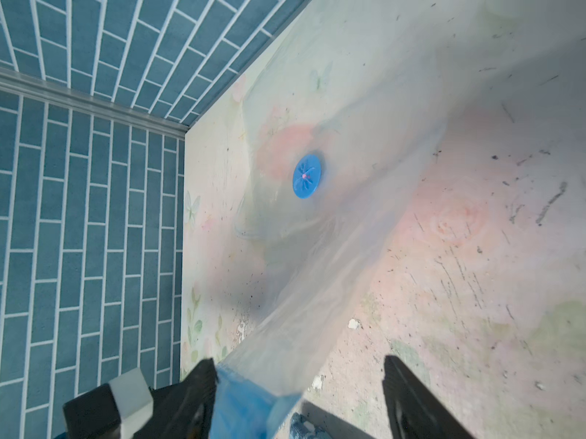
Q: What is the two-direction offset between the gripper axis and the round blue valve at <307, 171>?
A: right by 0.7 inches, then up by 0.1 inches
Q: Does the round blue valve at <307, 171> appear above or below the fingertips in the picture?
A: above
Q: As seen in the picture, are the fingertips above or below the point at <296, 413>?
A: above
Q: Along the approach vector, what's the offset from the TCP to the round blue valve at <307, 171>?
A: approximately 10.6 inches
